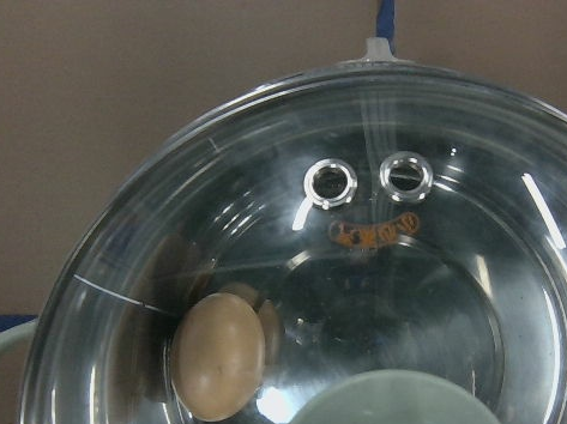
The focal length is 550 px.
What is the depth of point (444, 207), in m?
0.254
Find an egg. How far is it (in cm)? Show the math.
Location: (217, 356)
Edges: (218, 292), (218, 421)
Apparent span = 421 − 292 = 129 px
True span ≈ 5.7 cm
Depth = focal length × true span ÷ apparent span = 550 × 5.7 ÷ 129 = 24.3 cm
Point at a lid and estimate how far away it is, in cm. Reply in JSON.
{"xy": [483, 276], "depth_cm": 27.0}
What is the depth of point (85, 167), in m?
0.310
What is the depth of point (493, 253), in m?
0.263
